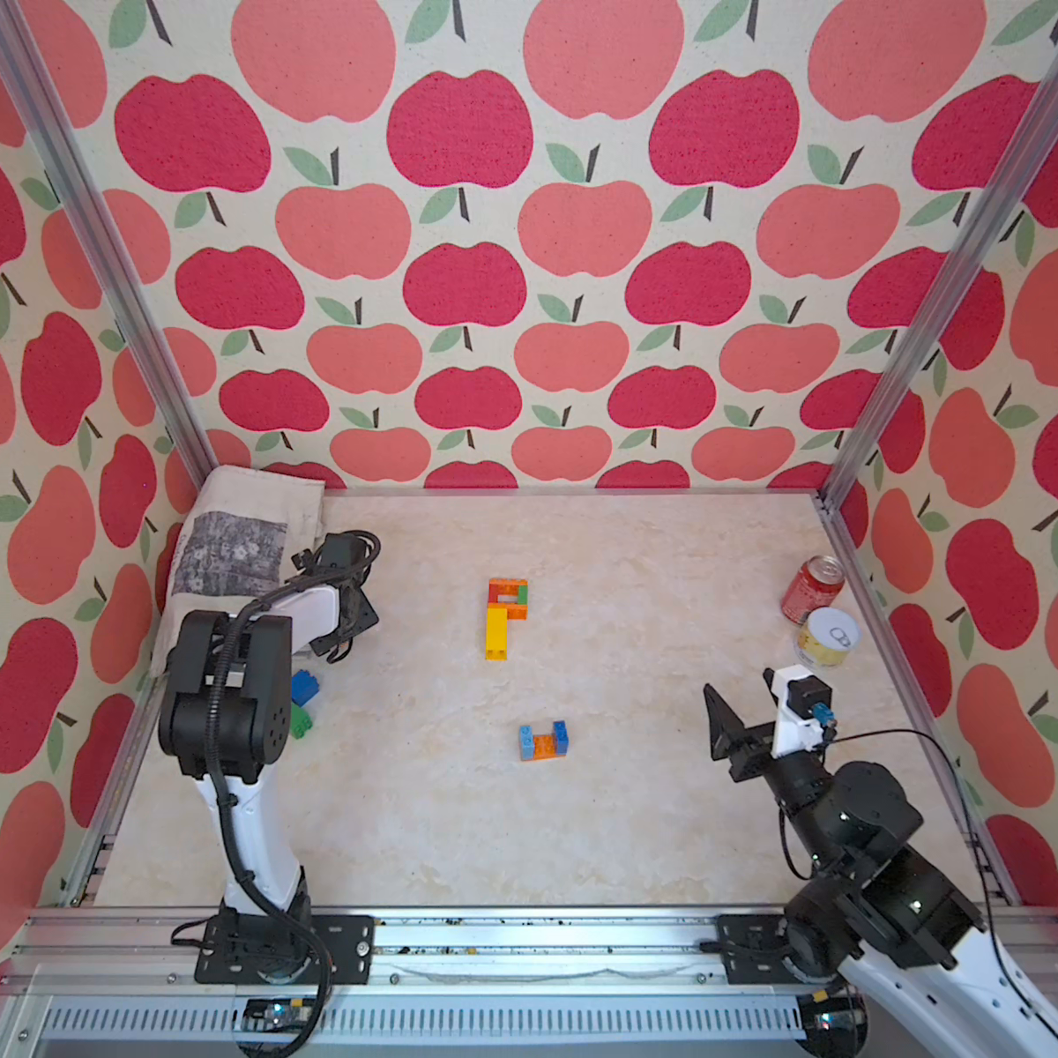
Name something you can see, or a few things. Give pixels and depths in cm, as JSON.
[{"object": "yellow tin can", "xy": [825, 637], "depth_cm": 96.2}, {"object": "aluminium base rail", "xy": [440, 985], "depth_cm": 73.5}, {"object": "red soda can", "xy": [818, 583], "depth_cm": 96.5}]
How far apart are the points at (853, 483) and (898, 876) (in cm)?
83.6
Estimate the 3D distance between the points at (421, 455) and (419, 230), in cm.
41.4
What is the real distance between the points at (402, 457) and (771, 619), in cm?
71.3
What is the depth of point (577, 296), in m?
0.999
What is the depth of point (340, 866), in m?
0.817
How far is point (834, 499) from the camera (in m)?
1.260
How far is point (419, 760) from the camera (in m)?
0.917
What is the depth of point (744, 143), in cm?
84.4
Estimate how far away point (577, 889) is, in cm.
79.8
